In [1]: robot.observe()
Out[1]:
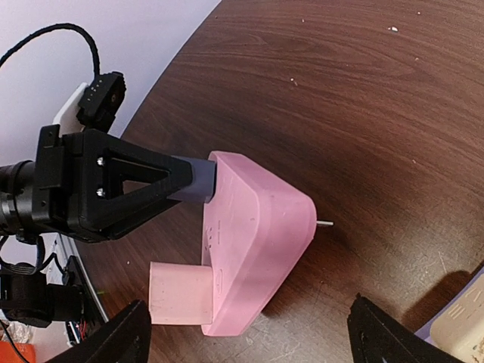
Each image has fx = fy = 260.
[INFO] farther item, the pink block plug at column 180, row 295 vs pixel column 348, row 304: pixel column 348, row 304
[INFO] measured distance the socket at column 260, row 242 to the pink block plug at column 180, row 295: 7.4 centimeters
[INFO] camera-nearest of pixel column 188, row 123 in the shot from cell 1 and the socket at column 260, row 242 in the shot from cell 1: the socket at column 260, row 242 in the shot from cell 1
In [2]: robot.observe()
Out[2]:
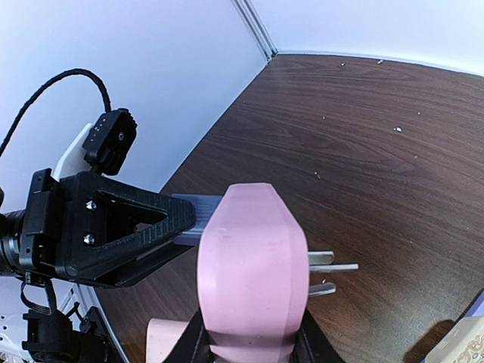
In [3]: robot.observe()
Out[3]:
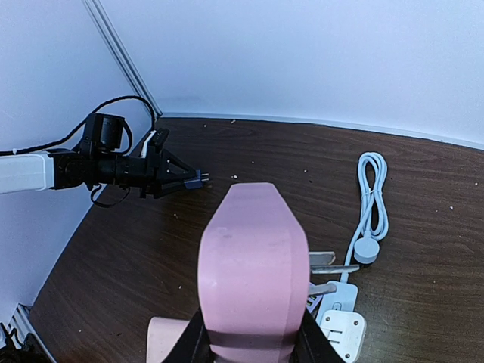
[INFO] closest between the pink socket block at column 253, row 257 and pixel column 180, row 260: the pink socket block at column 253, row 257
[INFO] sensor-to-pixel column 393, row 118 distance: 46.9 centimeters
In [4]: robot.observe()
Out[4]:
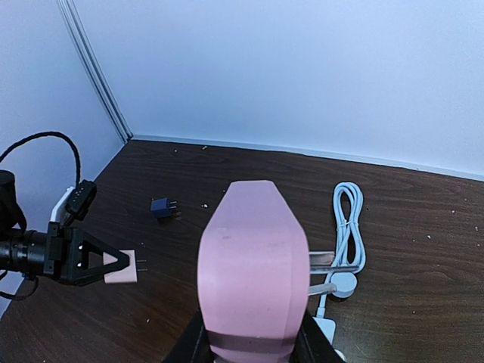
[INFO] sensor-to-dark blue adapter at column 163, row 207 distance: 46.5 centimeters
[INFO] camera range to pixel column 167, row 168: 59.0 centimeters
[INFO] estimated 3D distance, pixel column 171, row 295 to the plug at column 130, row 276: 11.0 centimeters
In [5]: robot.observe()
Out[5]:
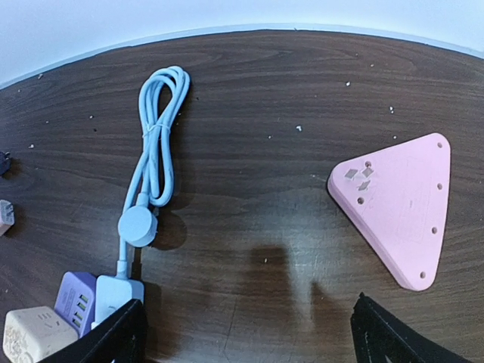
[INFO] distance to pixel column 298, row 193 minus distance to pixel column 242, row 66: -5.9 centimeters
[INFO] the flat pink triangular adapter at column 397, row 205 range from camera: 19.0 centimeters
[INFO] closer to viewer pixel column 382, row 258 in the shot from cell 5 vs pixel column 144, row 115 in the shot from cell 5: pixel column 382, row 258 in the shot from cell 5
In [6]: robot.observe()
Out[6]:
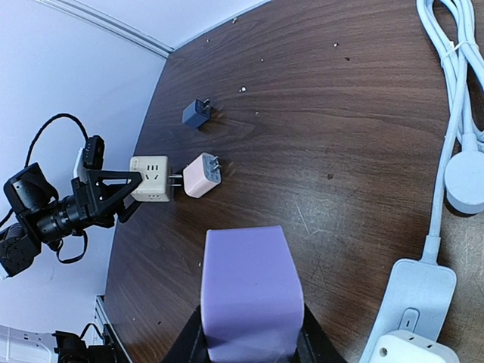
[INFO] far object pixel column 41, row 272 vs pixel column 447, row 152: pixel column 41, row 272
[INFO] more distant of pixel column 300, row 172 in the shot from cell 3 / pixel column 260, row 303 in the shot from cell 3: pixel column 300, row 172 in the shot from cell 3
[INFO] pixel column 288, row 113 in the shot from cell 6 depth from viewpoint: 26.7 centimeters
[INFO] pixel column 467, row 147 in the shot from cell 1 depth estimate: 16.0 centimeters
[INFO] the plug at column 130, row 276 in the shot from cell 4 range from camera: 28.2 centimeters
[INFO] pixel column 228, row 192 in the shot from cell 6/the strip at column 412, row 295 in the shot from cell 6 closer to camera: the strip at column 412, row 295 in the shot from cell 6
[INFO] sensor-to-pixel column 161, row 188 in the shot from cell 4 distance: 54.7 centimeters
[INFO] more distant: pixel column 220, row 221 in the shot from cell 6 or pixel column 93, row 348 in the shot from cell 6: pixel column 93, row 348 in the shot from cell 6
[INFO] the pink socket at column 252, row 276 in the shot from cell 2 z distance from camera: 6.6 centimeters
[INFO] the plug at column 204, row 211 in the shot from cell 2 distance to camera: 15.0 centimeters
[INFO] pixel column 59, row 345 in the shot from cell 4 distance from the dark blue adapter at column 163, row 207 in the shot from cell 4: 34.2 centimeters
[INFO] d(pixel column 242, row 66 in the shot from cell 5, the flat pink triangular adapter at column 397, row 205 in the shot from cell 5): 23.5 centimeters
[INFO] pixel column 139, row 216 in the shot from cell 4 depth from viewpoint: 49.7 centimeters
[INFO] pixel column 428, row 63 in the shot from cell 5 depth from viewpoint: 26.8 centimeters
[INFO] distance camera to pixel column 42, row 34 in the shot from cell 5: 32.3 centimeters
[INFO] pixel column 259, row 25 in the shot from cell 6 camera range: 34.9 centimeters
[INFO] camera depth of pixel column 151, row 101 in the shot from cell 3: 76.6 centimeters
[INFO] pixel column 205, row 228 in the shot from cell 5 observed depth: 24.0 centimeters
